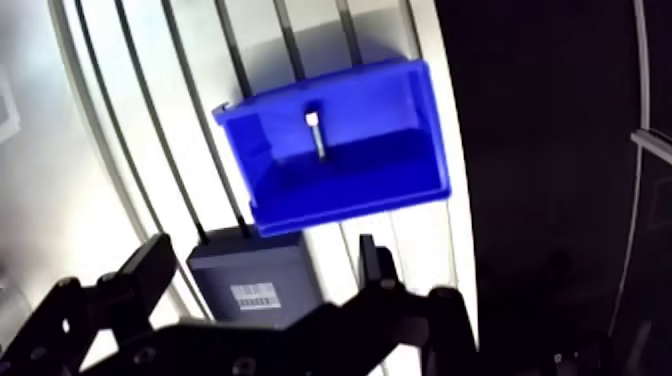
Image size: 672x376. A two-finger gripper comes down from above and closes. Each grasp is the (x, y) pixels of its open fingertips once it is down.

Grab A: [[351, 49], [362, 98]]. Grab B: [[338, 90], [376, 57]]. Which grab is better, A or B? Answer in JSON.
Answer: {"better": "A", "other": "finger_hits_object"}

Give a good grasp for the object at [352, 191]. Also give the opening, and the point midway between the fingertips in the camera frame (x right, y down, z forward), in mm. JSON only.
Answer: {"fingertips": [[317, 65], [325, 101]], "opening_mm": 27, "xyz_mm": [-8, -83, 270]}

